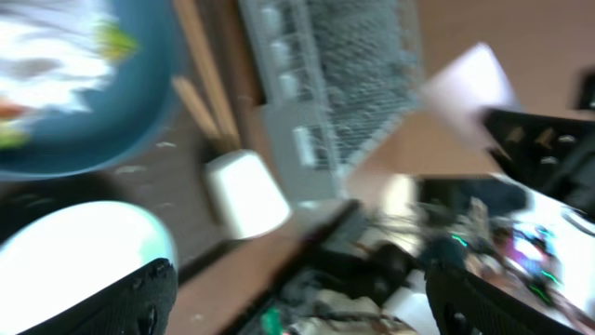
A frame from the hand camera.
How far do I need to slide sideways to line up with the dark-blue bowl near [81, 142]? 17.0 cm to the left
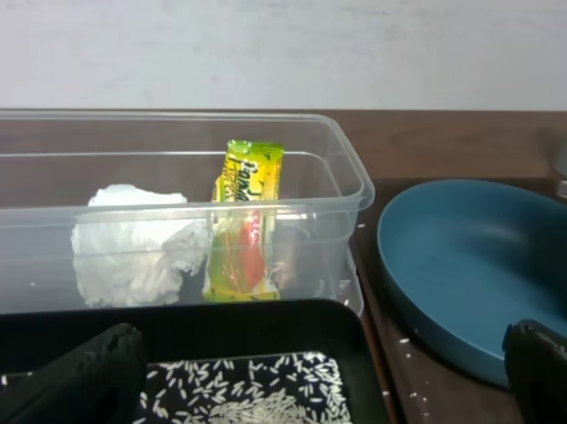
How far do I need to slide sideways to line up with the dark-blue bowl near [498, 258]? 15.2 cm to the right
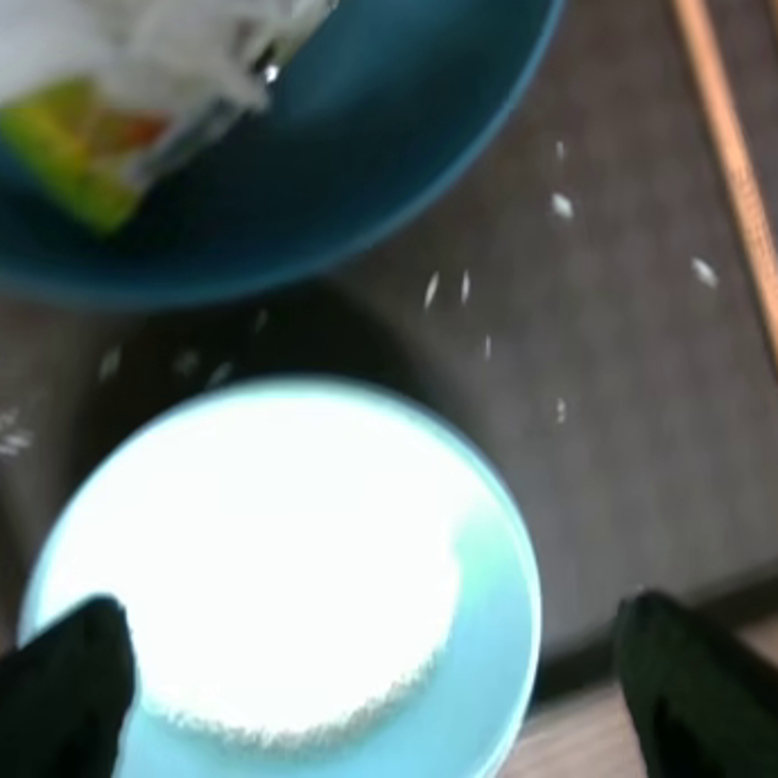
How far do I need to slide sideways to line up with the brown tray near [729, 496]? 11.5 cm to the right
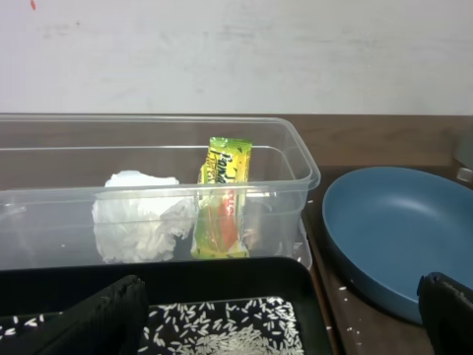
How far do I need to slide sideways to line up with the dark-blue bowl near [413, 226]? 15.1 cm to the right
